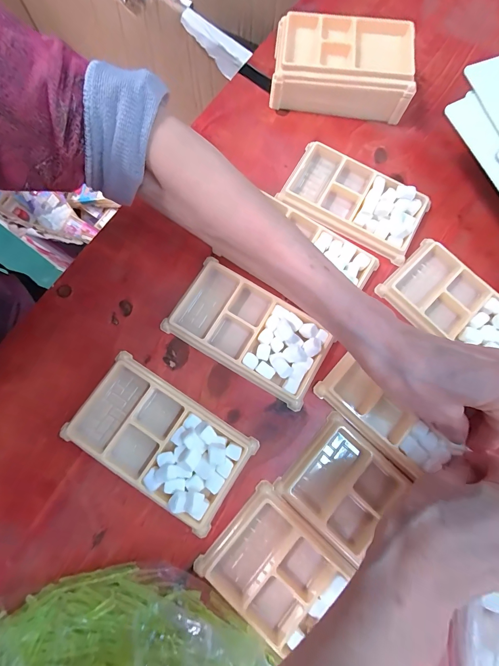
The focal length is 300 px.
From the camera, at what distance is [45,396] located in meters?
0.243

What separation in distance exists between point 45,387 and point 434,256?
0.370 meters

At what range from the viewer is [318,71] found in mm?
287

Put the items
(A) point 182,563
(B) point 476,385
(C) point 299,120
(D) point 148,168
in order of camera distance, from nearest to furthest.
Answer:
(B) point 476,385
(D) point 148,168
(A) point 182,563
(C) point 299,120

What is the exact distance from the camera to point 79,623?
193mm

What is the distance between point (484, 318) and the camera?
0.269m

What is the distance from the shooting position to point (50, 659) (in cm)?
18.4

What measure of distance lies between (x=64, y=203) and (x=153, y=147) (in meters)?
0.543

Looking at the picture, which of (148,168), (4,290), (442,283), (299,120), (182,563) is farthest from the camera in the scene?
(4,290)

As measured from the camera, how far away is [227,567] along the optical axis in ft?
0.724

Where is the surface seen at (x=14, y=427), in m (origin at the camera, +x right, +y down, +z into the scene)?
(-0.186, 0.075, 0.236)

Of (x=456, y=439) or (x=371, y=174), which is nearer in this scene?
(x=456, y=439)

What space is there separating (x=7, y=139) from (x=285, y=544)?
0.314 m

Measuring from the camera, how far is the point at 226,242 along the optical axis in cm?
20.6

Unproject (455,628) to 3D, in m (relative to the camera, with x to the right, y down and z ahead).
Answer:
(0.141, 0.203, 0.204)

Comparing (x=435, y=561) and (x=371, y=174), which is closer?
(x=435, y=561)

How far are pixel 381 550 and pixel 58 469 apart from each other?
9.09 inches

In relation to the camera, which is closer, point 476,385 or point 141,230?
point 476,385

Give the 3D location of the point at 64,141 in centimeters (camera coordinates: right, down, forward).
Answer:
(-10.5, -10.9, 16.9)

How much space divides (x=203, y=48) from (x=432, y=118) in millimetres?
359

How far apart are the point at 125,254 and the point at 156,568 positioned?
0.259 metres

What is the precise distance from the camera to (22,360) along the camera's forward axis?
9.82 inches

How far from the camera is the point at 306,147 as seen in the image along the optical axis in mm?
310
